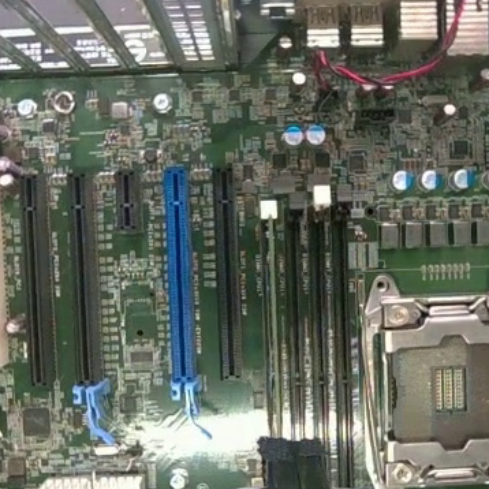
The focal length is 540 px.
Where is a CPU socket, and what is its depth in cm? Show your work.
Location: (452, 407)
Edge pixels: (450, 296), (458, 483)
Size in the image = √((458 − 450)² + (483 − 296)²) = 187 px
True size ≈ 8.4 cm
Distance = focal length × true size ÷ size in the image = 540 × 8.4 ÷ 187 = 24.3 cm
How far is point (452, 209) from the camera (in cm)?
23.7
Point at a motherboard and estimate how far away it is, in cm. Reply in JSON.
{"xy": [198, 267], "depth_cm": 23.7}
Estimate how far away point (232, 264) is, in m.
0.23
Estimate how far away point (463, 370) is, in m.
0.24
